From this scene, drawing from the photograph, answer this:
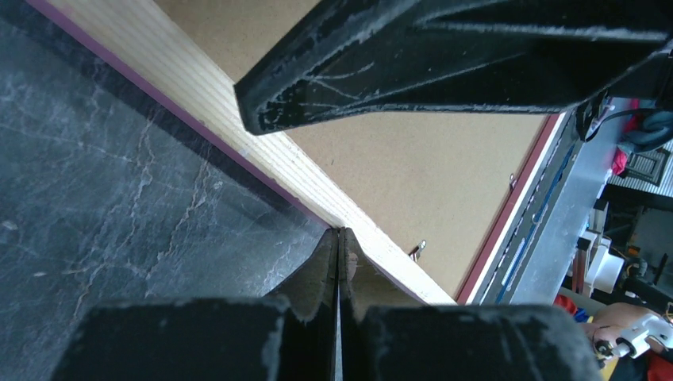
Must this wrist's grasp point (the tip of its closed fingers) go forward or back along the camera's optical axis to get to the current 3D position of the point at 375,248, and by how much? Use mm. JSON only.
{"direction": "forward", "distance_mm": 24}

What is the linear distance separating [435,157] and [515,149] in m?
0.135

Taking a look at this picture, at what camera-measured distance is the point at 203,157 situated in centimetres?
11.5

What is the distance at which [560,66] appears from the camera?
78 mm

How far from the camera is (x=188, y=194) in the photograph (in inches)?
4.52

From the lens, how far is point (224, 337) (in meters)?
0.031

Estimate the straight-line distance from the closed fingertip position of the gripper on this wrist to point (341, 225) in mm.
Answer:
4

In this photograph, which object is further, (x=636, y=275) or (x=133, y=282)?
(x=636, y=275)

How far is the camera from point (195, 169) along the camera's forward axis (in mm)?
114

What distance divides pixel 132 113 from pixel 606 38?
0.113 metres

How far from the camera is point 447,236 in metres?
0.252

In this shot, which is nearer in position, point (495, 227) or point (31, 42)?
point (31, 42)

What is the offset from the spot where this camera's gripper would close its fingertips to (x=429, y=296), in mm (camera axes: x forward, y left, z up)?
(89, -63, -54)

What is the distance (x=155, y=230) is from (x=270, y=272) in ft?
0.181

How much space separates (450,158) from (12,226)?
0.207 metres

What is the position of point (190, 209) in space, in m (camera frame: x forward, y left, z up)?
(0.117, 0.052, -0.006)

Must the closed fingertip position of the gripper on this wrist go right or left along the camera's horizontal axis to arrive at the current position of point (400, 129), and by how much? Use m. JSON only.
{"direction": "right", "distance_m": 0.032}

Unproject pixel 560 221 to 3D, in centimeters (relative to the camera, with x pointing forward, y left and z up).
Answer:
(60.2, -38.7, -5.3)

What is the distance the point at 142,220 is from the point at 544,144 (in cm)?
34.8

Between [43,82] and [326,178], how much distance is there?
0.089 m

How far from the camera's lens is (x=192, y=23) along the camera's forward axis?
9.8 centimetres

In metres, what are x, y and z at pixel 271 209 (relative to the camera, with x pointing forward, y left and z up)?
(0.142, 0.029, -0.007)

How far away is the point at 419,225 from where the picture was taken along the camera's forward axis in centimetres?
21.8

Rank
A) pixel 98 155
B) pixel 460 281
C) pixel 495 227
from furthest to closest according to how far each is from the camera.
pixel 495 227 > pixel 460 281 > pixel 98 155

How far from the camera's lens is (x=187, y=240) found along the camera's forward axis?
120 millimetres

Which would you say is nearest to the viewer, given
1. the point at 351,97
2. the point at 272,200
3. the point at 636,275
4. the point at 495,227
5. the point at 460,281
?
the point at 351,97

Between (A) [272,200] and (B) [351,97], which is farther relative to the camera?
(A) [272,200]
